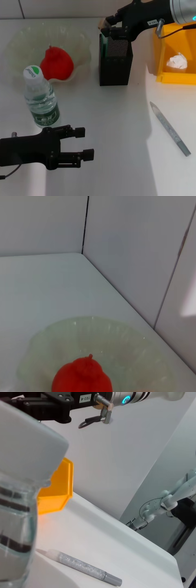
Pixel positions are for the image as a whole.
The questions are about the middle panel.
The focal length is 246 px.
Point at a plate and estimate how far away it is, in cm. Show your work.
Pixel: (141, 347)
Endpoints: (26, 354), (162, 354)
Span in pixels = 162 - 26 = 136 px
Real span ≈ 21.3 cm
Distance = focal length * real span / span in pixels = 246 * 21.3 / 136 = 38.5 cm
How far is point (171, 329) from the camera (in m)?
0.49
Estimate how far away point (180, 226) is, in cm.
43.4
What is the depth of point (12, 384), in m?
0.38
